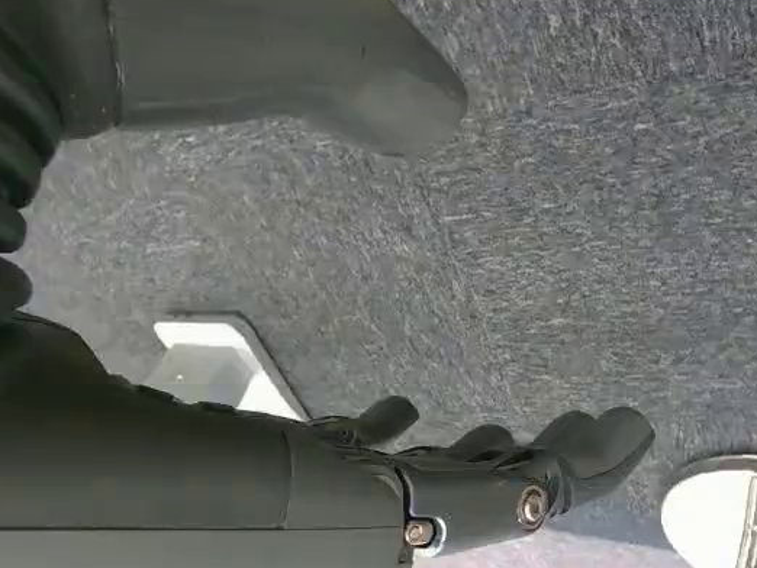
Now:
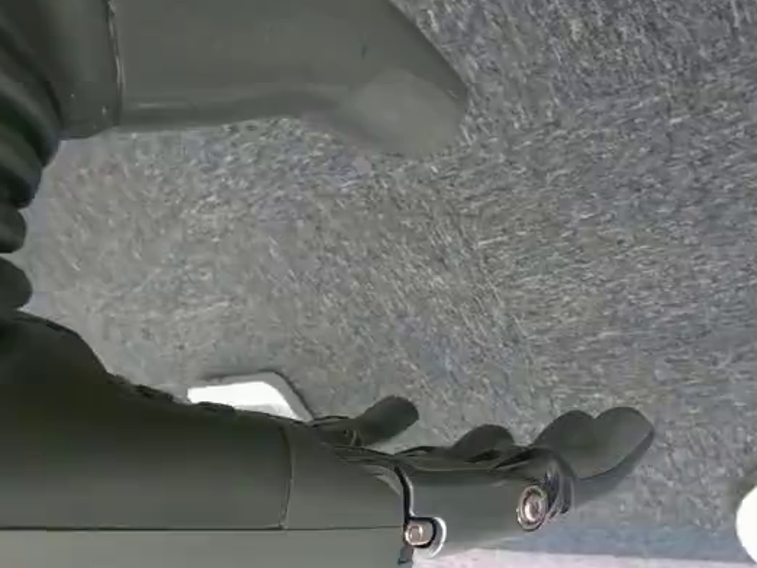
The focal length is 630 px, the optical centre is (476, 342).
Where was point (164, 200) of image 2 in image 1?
[143, 134]
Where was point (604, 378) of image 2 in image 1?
[552, 362]
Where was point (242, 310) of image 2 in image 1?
[213, 252]
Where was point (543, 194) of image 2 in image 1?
[509, 179]
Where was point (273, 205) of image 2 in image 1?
[250, 153]
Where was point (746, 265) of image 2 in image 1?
[694, 273]
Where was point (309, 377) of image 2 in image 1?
[273, 325]
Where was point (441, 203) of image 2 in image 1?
[412, 174]
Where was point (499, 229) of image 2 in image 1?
[465, 207]
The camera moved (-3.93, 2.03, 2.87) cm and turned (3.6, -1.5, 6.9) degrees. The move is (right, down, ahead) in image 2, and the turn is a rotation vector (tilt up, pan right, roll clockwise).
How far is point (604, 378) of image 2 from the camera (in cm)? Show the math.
Same point in image 1: (552, 362)
Lens distortion: small
With the camera's turn undone = (552, 362) rotated by (-3.6, 1.5, -6.9) degrees = (573, 391)
Parallax in x = 573 − 604 = -31 px
Pixels from centre = 573 − 476 = 97 px
Depth = (focal length × move right − pixels from centre × move ahead) ÷ parallax = (630 × (-3.93) − 97 × 2.87) ÷ (-31) = (-2475.9 − 278.39) ÷ (-31) = -2754.29 ÷ (-31) = 88.8 cm
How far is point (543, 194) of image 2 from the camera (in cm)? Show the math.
Same point in image 1: (509, 179)
Lens distortion: small
With the camera's turn undone = (509, 179) rotated by (-3.6, 1.5, -6.9) degrees = (508, 217)
Parallax in x = 508 − 543 = -35 px
Pixels from centre = 508 − 476 = 32 px
Depth = (focal length × move right − pixels from centre × move ahead) ÷ parallax = (630 × (-3.93) − 32 × 2.87) ÷ (-35) = (-2475.9 − 91.84) ÷ (-35) = -2567.74 ÷ (-35) = 73.4 cm
